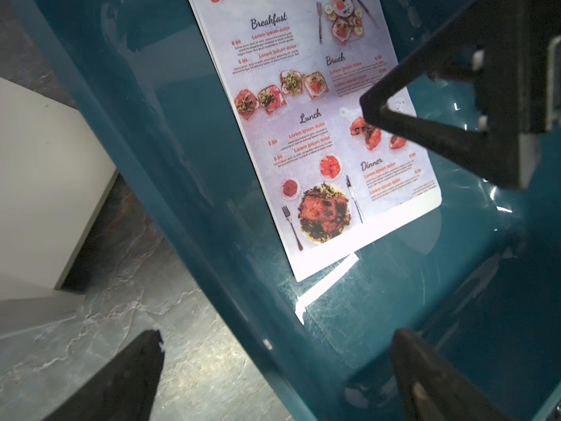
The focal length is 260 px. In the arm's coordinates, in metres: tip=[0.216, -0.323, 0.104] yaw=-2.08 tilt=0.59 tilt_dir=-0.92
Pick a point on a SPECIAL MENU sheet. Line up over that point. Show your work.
SPECIAL MENU sheet: pixel (294, 31)
Spot straight below the gripper: (238, 285)
Gap right in the picture ≈ 0.040 m
Gap up in the picture ≈ 0.171 m
Picture right, in the arm's axes = (cos(yaw), sin(yaw)) = (cos(-2.08), sin(-2.08)) = (-0.487, -0.873)
Picture up, in the arm's axes = (-sin(yaw), cos(yaw)) = (0.873, -0.487)
Move = gap right · picture right + gap up · picture up = 0.040 · (-0.487, -0.873) + 0.171 · (0.873, -0.487) = (0.130, -0.118) m
New position = tip + move = (0.216, -0.323) + (0.130, -0.118) = (0.346, -0.441) m
Distance to move = √(0.130² + (-0.118)²) = 0.176 m
Lined up already (within 0.02 m)? 0.176 ≥ 0.02, so no
